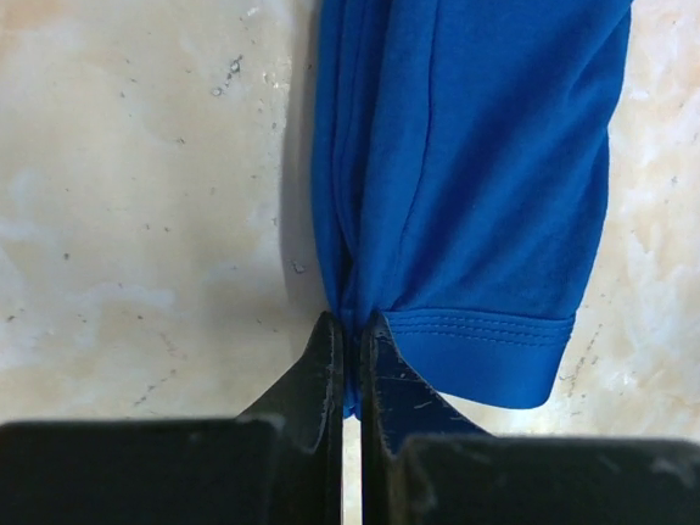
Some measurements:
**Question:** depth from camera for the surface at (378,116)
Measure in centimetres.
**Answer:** 12.9 cm.

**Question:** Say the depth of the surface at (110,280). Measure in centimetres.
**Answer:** 12.6 cm.

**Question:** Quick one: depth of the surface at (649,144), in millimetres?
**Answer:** 194 mm.

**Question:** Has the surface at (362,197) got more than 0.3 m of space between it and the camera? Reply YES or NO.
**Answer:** NO.

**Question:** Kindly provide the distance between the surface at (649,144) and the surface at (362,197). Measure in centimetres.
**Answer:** 12.7 cm.

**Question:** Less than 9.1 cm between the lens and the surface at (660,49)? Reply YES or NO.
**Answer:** NO.

